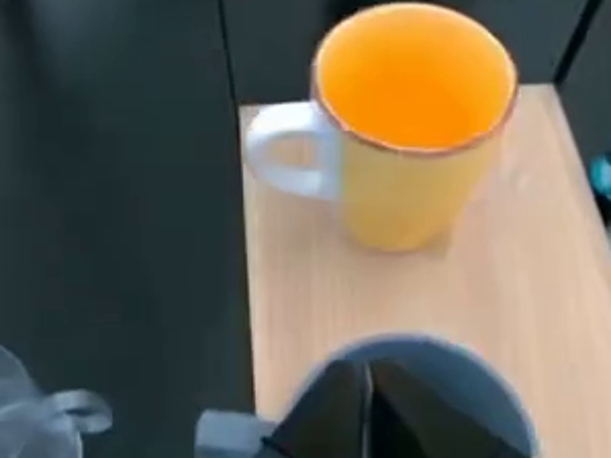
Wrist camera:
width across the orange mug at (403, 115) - 8.6 cm
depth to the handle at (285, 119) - 29.8 cm
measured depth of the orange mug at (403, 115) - 32.2 cm
